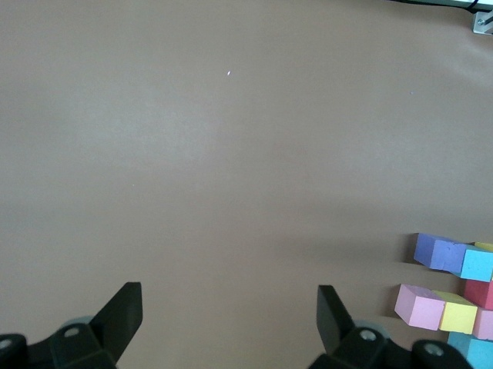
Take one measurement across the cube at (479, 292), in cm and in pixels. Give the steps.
Real size ≈ 4.8 cm
Edge pixels: (478, 305), (480, 281)
Size in the image = √((480 - 478)² + (305 - 281)²) = 24 px
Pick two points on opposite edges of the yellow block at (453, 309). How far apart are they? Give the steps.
Real size ≈ 7.6 cm
Edge pixels: (451, 331), (456, 294)
Size in the image = √((456 - 451)² + (331 - 294)²) = 37 px
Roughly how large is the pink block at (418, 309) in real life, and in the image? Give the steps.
Real size ≈ 8.1 cm
Edge pixels: (414, 325), (424, 288)
Size in the image = √((424 - 414)² + (325 - 288)²) = 38 px
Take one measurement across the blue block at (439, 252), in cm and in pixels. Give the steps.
Real size ≈ 6.4 cm
Edge pixels: (436, 269), (442, 237)
Size in the image = √((442 - 436)² + (269 - 237)²) = 33 px
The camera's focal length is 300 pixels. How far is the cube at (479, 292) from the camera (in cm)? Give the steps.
Distance from the camera = focal length × real size / size in the image = 300 × 4.8 / 24 = 60.0 cm
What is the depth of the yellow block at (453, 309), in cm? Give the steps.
Distance from the camera = focal length × real size / size in the image = 300 × 7.6 / 37 = 61.6 cm
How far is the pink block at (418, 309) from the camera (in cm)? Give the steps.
Distance from the camera = focal length × real size / size in the image = 300 × 8.1 / 38 = 63.9 cm
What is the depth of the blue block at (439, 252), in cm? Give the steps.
Distance from the camera = focal length × real size / size in the image = 300 × 6.4 / 33 = 58.2 cm
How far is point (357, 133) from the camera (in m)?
0.621
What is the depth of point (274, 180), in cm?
62.9
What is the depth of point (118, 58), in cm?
60.8
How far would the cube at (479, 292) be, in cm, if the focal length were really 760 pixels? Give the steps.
Distance from the camera = focal length × real size / size in the image = 760 × 4.8 / 24 = 152.0 cm
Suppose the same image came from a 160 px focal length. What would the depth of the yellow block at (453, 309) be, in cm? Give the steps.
Distance from the camera = focal length × real size / size in the image = 160 × 7.6 / 37 = 32.9 cm
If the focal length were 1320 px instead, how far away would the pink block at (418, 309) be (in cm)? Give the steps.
Distance from the camera = focal length × real size / size in the image = 1320 × 8.1 / 38 = 281.4 cm
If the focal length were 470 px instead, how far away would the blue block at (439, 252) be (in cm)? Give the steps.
Distance from the camera = focal length × real size / size in the image = 470 × 6.4 / 33 = 91.2 cm
